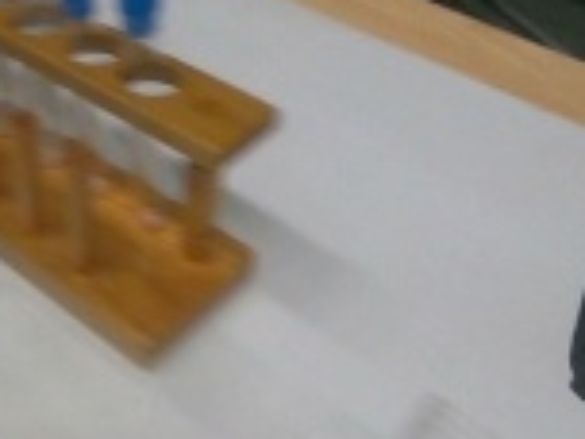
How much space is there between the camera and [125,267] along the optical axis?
1.073ft

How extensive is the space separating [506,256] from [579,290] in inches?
1.17

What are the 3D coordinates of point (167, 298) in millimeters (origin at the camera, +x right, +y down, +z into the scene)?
(-48, 30, 320)

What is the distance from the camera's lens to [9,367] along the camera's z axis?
301 millimetres

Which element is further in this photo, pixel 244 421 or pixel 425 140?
pixel 425 140

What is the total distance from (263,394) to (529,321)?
11.4 centimetres

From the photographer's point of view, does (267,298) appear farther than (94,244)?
Yes

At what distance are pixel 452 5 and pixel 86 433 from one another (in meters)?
1.675

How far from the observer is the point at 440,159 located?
43.3 centimetres

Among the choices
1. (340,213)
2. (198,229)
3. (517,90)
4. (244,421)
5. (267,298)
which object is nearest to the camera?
(244,421)

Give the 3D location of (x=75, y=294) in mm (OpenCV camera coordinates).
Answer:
(-83, 29, 314)

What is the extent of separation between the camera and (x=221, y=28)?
19.60 inches

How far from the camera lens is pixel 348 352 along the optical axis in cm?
33.6

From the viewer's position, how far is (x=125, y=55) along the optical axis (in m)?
0.308

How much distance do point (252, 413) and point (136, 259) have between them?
0.074 meters

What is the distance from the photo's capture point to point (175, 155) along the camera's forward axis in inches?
15.91

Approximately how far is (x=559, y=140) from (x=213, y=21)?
197 mm

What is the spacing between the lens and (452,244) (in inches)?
15.33

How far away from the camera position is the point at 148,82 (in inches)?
12.18

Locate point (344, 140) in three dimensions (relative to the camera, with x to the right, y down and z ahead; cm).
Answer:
(2.4, -4.0, 43.4)

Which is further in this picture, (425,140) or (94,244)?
(425,140)

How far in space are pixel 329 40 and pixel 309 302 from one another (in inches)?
8.09

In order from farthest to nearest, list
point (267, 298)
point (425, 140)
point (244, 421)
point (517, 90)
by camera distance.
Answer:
point (517, 90) > point (425, 140) > point (267, 298) > point (244, 421)
